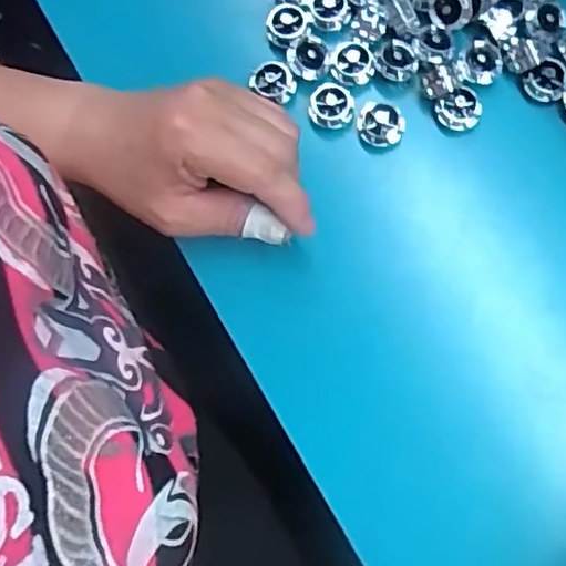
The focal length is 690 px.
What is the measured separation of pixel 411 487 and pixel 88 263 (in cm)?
20.6

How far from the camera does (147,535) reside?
0.281 meters

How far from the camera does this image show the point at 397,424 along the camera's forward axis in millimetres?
385

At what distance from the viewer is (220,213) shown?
1.137ft

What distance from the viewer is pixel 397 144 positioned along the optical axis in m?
0.380

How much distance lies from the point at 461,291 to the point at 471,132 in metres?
0.091

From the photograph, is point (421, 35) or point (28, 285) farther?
point (421, 35)

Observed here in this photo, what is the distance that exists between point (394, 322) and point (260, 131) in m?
0.136

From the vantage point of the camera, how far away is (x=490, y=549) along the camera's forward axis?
35.7cm

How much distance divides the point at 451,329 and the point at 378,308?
4.3cm

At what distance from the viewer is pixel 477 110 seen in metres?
0.373

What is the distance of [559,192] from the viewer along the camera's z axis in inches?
14.50

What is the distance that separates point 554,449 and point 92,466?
9.28 inches

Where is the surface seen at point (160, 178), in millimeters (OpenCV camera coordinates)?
(-57, -50, 334)

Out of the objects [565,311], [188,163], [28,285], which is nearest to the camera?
[28,285]

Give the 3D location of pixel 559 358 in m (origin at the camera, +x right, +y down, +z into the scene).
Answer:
(0.153, 0.042, 0.368)

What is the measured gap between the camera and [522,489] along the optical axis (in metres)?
0.363

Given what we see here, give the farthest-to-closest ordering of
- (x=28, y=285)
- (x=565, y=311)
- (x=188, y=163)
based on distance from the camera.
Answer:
(x=565, y=311) > (x=188, y=163) > (x=28, y=285)

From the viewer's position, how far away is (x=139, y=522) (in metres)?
0.277

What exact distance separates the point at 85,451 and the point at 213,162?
13.4 centimetres

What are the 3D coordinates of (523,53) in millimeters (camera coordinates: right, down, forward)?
(135, -129, 368)

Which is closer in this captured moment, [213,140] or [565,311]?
[213,140]
